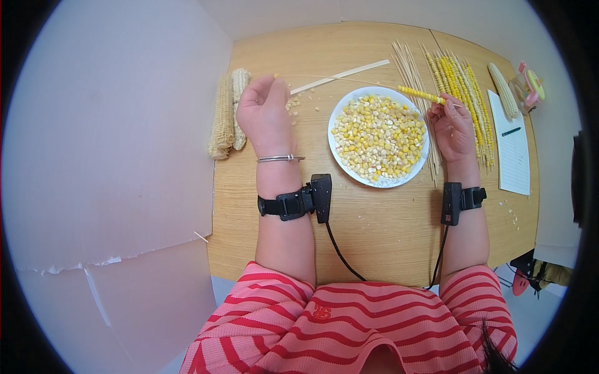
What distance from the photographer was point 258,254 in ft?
0.912

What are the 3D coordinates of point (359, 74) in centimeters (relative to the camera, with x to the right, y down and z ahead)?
(13.7, -22.0, 34.3)

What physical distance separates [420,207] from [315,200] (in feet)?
0.667

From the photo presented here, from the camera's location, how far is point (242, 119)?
23.8cm

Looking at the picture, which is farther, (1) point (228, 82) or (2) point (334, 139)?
(1) point (228, 82)

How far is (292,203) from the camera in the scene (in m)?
0.252

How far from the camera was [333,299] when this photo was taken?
0.770ft

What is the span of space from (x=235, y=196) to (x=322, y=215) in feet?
0.634

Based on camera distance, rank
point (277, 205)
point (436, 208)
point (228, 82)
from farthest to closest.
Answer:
point (228, 82)
point (436, 208)
point (277, 205)

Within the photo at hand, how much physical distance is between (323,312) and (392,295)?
0.115 meters

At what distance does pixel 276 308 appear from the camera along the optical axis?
18.3 centimetres

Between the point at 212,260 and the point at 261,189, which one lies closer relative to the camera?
the point at 261,189

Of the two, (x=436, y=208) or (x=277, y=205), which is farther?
(x=436, y=208)

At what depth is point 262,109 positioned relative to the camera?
0.737 ft

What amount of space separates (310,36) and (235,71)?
0.205 metres

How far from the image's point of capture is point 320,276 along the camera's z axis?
0.329 metres

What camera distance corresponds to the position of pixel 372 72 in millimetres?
336

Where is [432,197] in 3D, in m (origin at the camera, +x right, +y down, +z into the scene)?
(0.258, 0.032, 0.288)

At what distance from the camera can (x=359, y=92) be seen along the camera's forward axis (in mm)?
309

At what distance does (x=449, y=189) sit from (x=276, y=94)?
0.948 ft

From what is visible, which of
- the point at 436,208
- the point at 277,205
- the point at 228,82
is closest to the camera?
the point at 277,205

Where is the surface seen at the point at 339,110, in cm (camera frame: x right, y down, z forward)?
(8.0, -12.2, 31.7)

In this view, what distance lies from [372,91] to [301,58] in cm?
18.5
